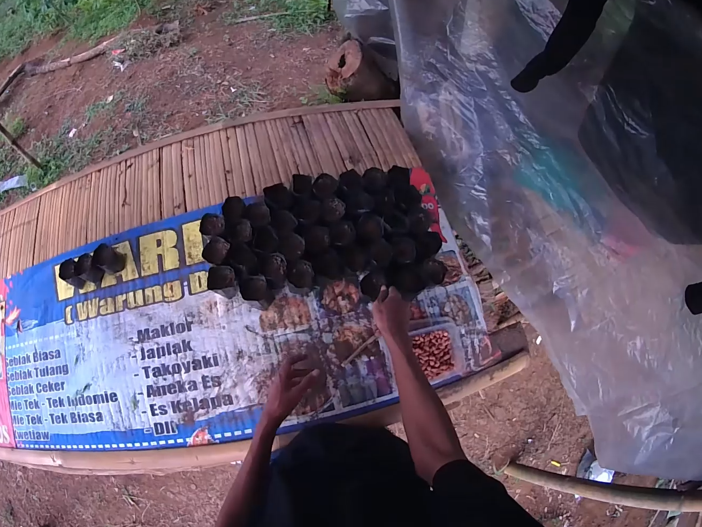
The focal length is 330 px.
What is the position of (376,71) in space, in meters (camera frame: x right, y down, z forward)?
(0.116, -0.703, 1.063)

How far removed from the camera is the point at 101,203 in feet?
2.471

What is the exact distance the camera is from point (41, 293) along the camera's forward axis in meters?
0.630

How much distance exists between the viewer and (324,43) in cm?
269.6

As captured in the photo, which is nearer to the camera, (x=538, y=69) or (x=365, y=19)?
(x=538, y=69)

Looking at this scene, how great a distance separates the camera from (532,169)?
0.853m

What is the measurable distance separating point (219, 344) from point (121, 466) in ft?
1.371

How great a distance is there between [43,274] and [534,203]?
1.522 metres

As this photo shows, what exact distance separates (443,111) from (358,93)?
32.6cm

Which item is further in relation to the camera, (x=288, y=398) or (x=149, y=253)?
(x=149, y=253)

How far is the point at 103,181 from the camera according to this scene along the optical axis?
0.778m

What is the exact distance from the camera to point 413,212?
0.764 meters

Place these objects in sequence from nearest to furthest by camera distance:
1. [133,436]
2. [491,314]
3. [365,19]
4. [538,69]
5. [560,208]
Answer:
[538,69]
[133,436]
[560,208]
[365,19]
[491,314]

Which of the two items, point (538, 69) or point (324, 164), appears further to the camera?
point (324, 164)

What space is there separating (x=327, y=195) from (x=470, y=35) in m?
0.616

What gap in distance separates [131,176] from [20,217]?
1.690 ft

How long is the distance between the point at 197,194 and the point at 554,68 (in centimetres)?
87.3

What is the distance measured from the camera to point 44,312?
2.014 ft

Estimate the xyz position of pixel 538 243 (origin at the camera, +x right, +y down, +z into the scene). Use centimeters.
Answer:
(61.6, -6.7, 94.7)

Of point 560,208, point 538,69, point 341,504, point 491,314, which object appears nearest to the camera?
point 341,504

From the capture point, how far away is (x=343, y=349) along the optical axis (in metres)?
0.703

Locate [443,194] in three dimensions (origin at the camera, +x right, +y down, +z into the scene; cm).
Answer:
(32.4, -23.6, 109.0)

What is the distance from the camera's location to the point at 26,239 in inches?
26.63
